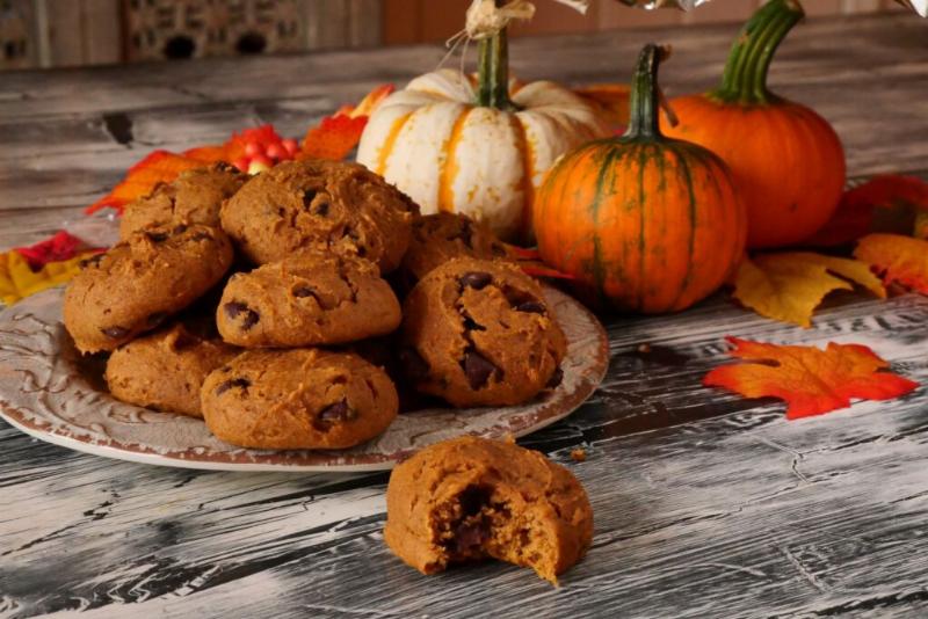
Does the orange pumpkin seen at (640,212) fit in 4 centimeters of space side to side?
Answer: no
